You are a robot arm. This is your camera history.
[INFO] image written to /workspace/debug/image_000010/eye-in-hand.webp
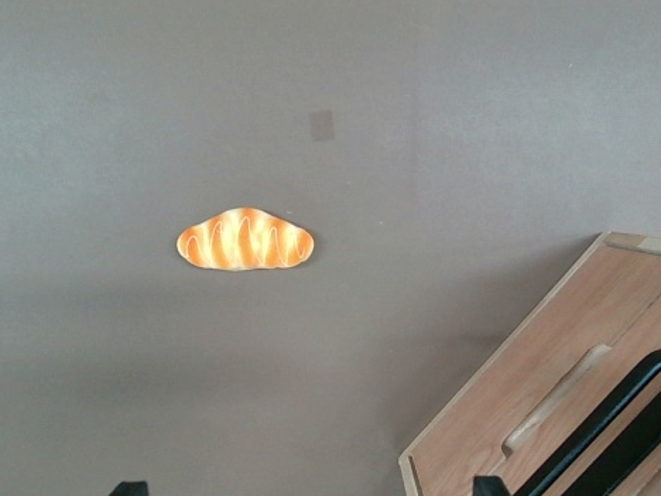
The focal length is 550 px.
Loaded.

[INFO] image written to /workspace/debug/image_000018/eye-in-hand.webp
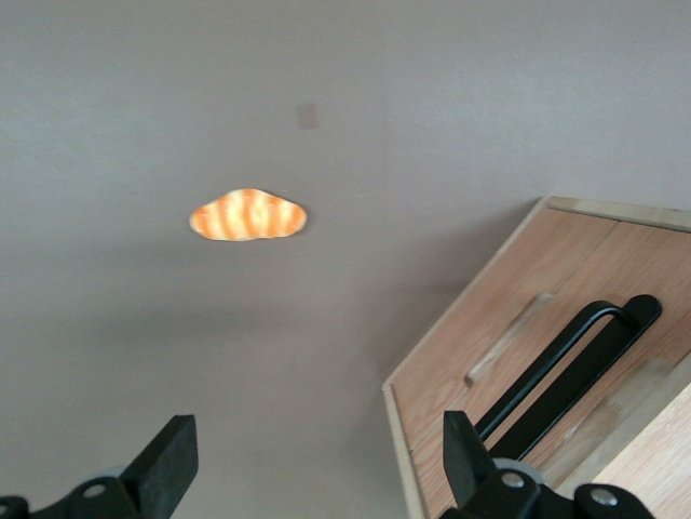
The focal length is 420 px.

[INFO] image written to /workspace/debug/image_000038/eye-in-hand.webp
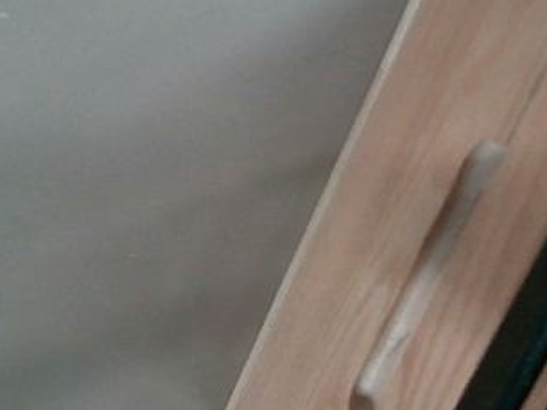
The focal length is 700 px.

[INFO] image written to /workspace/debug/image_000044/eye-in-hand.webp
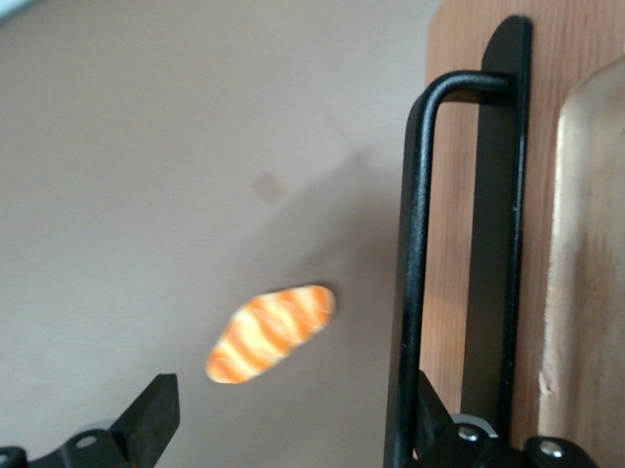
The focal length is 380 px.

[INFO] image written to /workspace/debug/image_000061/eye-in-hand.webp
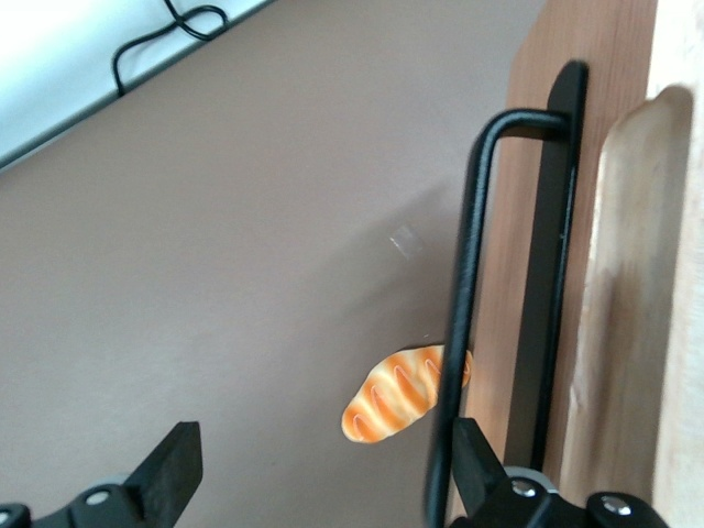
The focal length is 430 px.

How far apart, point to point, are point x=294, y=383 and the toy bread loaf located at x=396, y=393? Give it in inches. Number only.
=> 4.0
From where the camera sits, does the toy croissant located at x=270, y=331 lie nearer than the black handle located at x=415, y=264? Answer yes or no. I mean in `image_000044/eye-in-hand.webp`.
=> no
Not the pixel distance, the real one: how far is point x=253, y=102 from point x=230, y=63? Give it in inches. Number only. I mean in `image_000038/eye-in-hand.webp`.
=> 0.9
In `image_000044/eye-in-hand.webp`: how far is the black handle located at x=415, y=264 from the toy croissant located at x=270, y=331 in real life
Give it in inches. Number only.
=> 10.9
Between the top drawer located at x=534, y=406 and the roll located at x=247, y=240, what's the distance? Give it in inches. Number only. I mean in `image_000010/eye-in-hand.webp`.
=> 12.5
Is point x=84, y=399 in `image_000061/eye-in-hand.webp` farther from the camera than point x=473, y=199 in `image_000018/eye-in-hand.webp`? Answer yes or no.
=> no
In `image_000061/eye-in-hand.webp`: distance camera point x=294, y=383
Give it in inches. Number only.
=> 16.7
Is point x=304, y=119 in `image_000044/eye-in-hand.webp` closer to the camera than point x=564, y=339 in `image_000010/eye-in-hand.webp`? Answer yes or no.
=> yes
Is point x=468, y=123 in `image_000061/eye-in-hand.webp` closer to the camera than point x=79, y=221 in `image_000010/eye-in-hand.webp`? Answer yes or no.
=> yes
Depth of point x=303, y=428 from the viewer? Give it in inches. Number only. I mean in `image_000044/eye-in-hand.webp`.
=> 15.4
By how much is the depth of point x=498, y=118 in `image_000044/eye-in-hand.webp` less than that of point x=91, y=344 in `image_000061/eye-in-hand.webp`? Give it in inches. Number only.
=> 11.0
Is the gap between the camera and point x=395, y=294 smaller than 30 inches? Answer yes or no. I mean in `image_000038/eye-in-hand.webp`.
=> yes
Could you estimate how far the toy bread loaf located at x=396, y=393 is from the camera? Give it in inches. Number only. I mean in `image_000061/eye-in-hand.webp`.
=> 16.0
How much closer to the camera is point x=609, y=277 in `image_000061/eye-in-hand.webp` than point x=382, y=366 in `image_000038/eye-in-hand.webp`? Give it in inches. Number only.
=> 4.5
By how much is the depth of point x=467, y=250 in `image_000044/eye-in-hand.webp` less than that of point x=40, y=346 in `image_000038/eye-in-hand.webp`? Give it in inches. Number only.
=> 9.4
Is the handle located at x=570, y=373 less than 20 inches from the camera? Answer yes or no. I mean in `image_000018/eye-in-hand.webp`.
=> yes
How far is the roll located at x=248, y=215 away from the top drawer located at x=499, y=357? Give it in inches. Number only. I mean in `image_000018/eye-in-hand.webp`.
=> 13.1
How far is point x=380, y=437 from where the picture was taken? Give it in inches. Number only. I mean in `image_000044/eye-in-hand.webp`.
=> 15.3
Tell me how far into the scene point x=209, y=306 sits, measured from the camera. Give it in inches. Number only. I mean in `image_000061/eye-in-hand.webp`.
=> 16.8
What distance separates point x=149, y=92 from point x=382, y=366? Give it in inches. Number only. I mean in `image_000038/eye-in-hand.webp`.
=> 7.7
